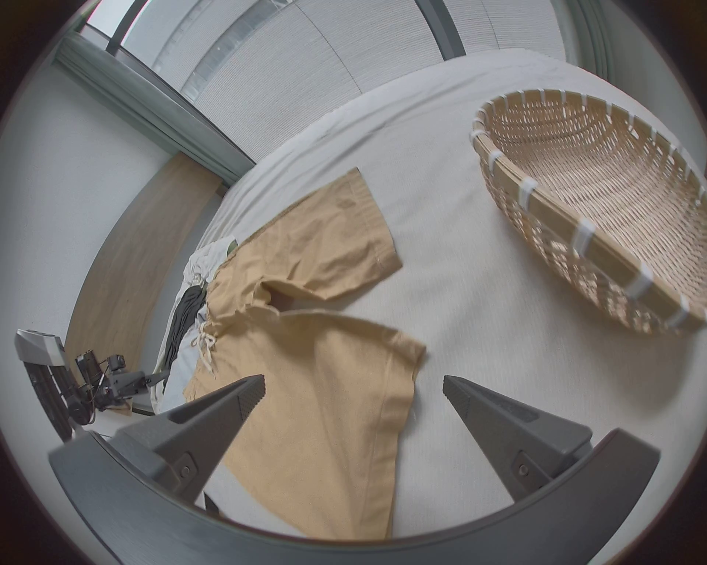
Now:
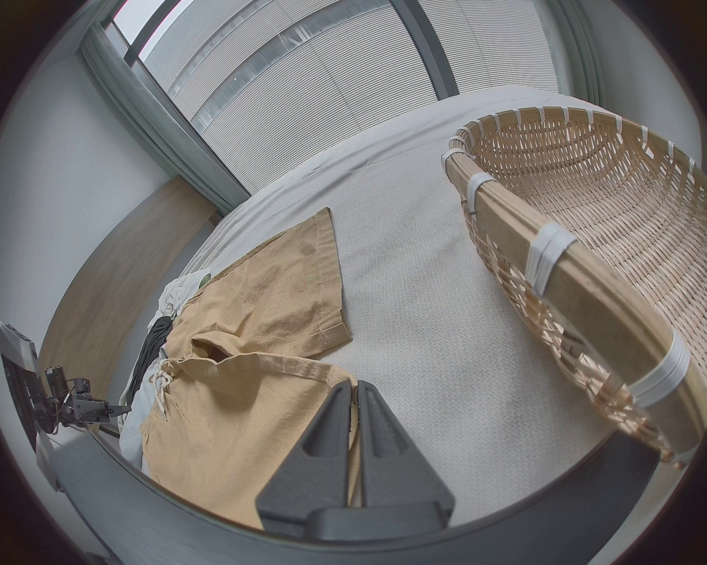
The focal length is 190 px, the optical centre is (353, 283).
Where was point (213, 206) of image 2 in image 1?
[218, 178]
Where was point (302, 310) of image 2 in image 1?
[358, 248]
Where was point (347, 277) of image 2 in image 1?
[390, 221]
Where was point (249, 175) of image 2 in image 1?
[249, 143]
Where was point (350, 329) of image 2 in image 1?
[400, 258]
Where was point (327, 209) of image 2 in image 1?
[356, 168]
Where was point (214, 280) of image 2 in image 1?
[246, 243]
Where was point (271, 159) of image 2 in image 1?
[273, 125]
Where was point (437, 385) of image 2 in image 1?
[471, 285]
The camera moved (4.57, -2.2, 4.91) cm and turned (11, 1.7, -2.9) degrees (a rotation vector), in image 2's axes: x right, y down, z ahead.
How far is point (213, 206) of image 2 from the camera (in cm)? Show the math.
Match in image 1: (218, 178)
Lens distortion: too large to triangulate
Depth by eye ~ 113.2 cm
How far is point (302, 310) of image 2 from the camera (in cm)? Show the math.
Match in image 1: (358, 248)
Lens distortion: small
With the camera's turn undone = (358, 248) rotated by (-11, -1.7, 2.9) degrees = (353, 285)
Disparity in x = 353 - 302 = 51 px
Pixels from centre = 353 - 353 = 0 px
Depth = (focal length * move right - pixels from centre * move ahead) / disparity = (190 * 4.57 - 0 * 4.91) / 51 = (868.3 - 0) / 51 = 868.3 / 51 = 17.0 cm
